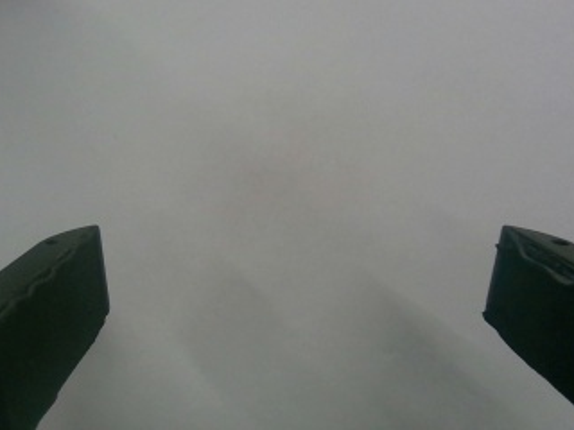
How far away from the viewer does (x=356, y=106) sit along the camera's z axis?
16.0 cm

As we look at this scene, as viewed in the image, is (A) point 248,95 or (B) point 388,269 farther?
(A) point 248,95

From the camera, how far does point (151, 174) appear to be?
13.8 cm

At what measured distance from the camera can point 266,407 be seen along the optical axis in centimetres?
10.7

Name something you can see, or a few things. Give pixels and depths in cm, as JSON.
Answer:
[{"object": "bare table", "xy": [259, 135], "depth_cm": 15.0}]

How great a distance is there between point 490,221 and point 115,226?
0.419 feet

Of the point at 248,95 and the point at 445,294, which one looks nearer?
the point at 445,294

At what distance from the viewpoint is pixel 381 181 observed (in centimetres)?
14.3

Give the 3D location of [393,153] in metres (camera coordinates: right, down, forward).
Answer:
(0.040, -0.023, 0.150)

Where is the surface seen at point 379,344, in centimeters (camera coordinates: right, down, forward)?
(2.7, 3.8, 11.7)

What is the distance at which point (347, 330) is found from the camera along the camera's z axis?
4.64 inches

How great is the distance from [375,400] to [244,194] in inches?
2.98

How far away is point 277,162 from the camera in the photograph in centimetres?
14.4

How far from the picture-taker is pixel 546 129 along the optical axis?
160mm

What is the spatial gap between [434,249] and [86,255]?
105 mm

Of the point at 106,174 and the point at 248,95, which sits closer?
the point at 106,174

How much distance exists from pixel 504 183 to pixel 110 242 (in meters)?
0.14

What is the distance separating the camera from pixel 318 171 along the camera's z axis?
0.14 metres
